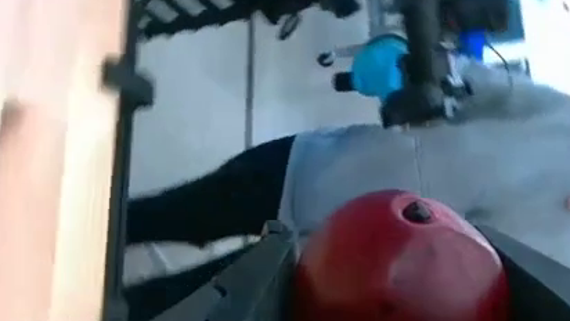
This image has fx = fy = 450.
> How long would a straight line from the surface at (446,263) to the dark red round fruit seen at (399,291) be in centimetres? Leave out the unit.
1.0
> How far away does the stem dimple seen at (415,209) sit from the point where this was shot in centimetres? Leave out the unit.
8.0
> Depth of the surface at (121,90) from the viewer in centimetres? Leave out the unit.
36.5
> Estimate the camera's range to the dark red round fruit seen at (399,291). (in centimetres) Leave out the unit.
7.1
